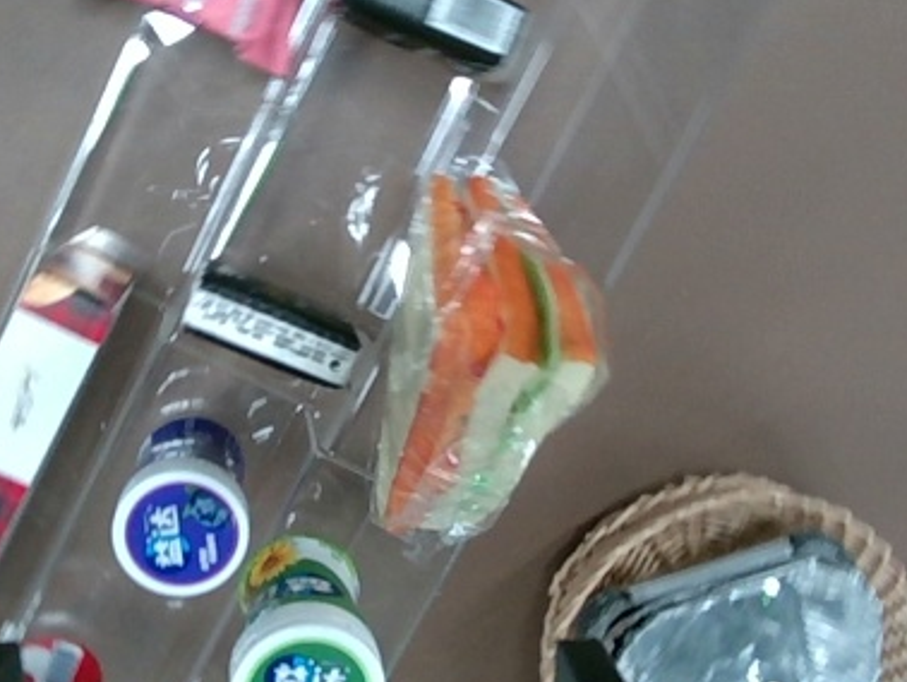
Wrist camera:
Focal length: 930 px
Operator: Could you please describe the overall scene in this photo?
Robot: The photo looks down on a brown surface holding a clear plastic organizer with several compartments. The compartments hold small packaged items, including round-lidded containers and boxes, and a sandwich in clear wrap rests at the organizer's edge. In the lower right, a woven basket holds something shiny and silvery.
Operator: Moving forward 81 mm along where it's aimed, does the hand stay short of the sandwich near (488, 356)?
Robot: Yes
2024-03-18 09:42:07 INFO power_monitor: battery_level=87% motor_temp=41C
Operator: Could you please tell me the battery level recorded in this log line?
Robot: The battery level is 87%.
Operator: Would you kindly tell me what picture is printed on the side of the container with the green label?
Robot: It has a yellow flower resembling a sunflower printed on it.
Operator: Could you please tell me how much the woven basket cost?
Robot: Sorry, the photo can't show its price.
